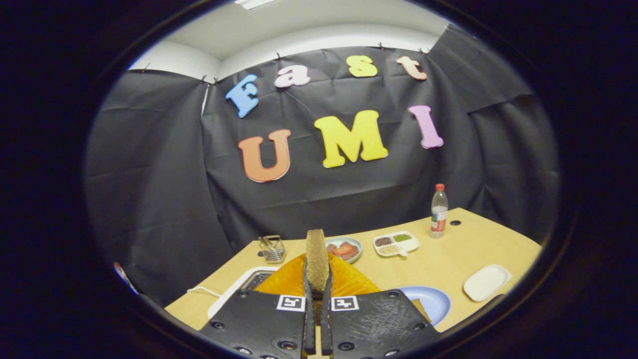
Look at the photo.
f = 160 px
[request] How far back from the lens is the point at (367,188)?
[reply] It's about 829 mm away.
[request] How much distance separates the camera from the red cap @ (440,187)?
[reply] The camera is 456 mm from the red cap @ (440,187).
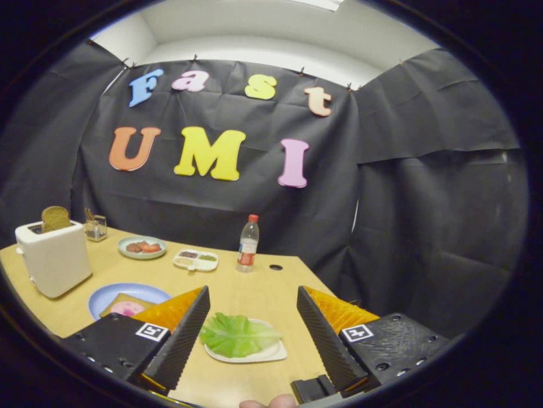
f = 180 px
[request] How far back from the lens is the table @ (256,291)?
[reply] It's about 484 mm away.
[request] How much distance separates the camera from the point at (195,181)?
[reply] The camera is 898 mm from the point at (195,181).
